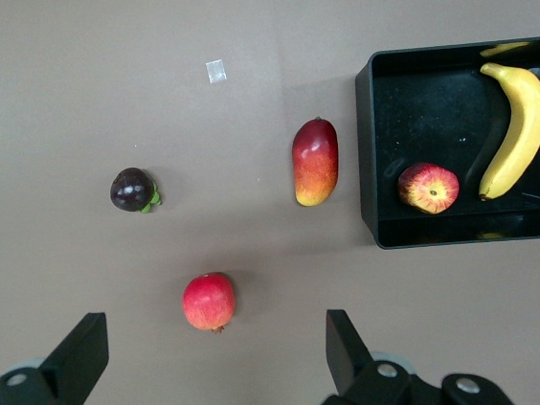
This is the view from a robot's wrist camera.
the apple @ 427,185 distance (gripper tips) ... 411 millimeters
